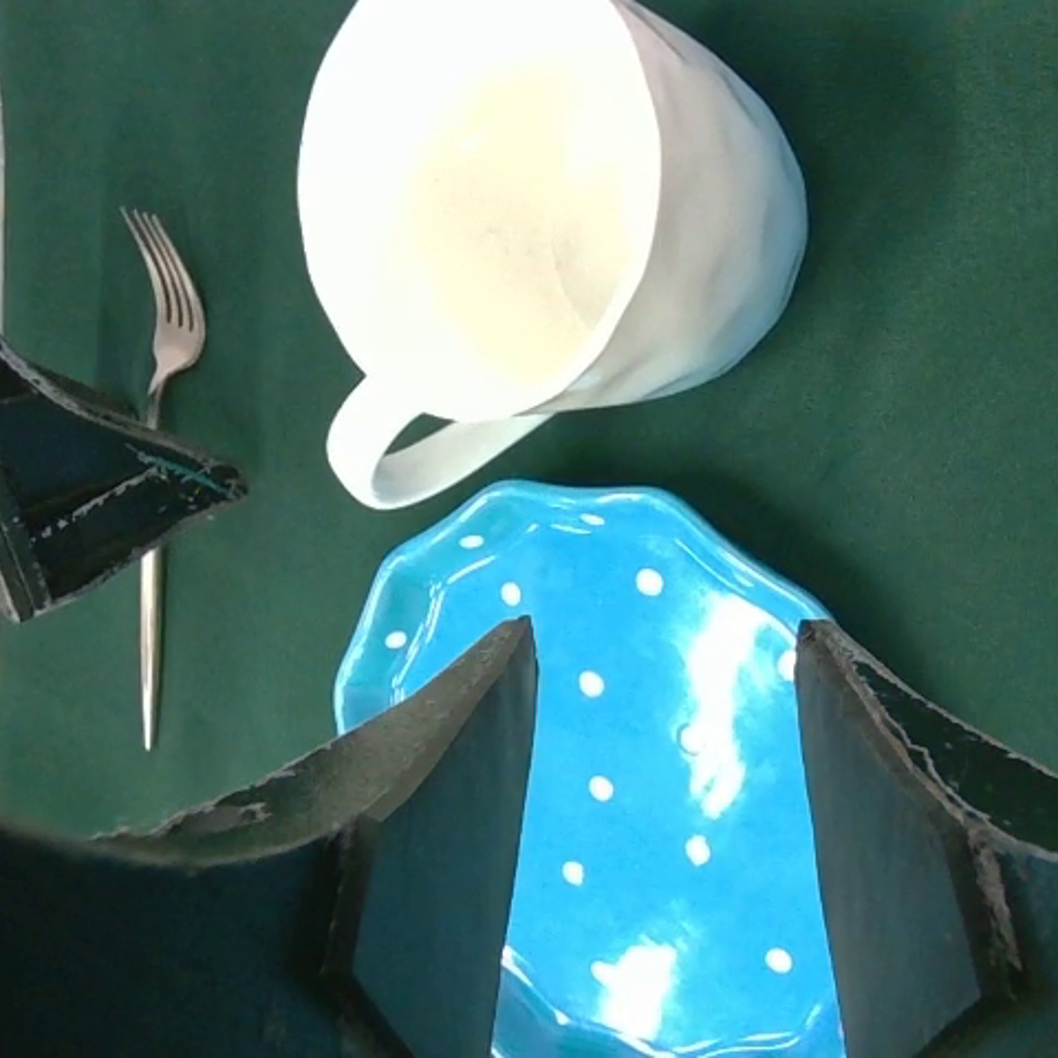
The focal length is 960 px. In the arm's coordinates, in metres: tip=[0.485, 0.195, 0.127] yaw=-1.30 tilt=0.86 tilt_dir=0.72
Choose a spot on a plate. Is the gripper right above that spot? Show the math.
Plate: pixel (668, 937)
Spot straight below the gripper: (857, 544)
Error right in the image ≈ -0.054 m
Error up in the image ≈ -0.122 m
Image right, in the arm's axes = (cos(yaw), sin(yaw)) = (cos(-1.30), sin(-1.30)) = (0.267, -0.964)
Image up, in the arm's axes = (-sin(yaw), cos(yaw)) = (0.964, 0.267)
Move = error right · image right + error up · image up = -0.054 · (0.267, -0.964) + (-0.122) · (0.964, 0.267) = (-0.132, 0.019) m
New position = tip + move = (0.485, 0.195) + (-0.132, 0.019) = (0.353, 0.214) m
Length of the move = √((-0.132)² + 0.019²) = 0.133 m
Lined up (within 0.02 m)? 0.133 ≥ 0.02, so no
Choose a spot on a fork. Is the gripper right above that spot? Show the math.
Fork: pixel (175, 296)
Spot straight below the gripper: (857, 544)
Error right in the image ≈ -0.260 m
Error up in the image ≈ 0.075 m
Image right, in the arm's axes = (cos(yaw), sin(yaw)) = (cos(-1.30), sin(-1.30)) = (0.267, -0.964)
Image up, in the arm's axes = (-sin(yaw), cos(yaw)) = (0.964, 0.267)
Move = error right · image right + error up · image up = -0.260 · (0.267, -0.964) + 0.075 · (0.964, 0.267) = (0.003, 0.271) m
New position = tip + move = (0.485, 0.195) + (0.003, 0.271) = (0.488, 0.466) m
Length of the move = √(0.003² + 0.271²) = 0.271 m
Lined up (within 0.02 m)? 0.271 ≥ 0.02, so no
